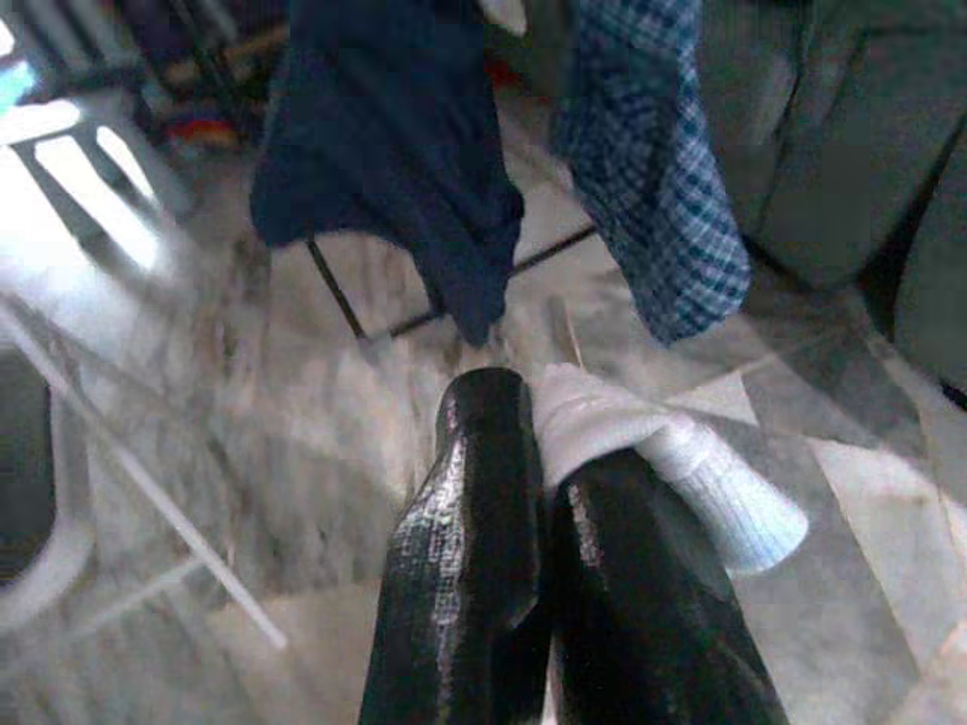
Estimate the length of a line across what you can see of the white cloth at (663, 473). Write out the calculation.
Actual size ≈ 3.5 cm
Edges: (534, 415), (805, 537)
Size in the image = √((805 − 534)² + (537 − 415)²) = 297 px
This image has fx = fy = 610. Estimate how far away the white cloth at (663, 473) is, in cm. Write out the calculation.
Depth = focal length × actual size / size in the image = 610 × 3.5 / 297 = 7.2 cm
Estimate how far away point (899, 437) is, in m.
0.824
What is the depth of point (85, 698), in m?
0.811
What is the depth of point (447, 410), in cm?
8.0
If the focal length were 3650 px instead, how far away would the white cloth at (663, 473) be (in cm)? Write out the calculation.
Depth = focal length × actual size / size in the image = 3650 × 3.5 / 297 = 43.0 cm
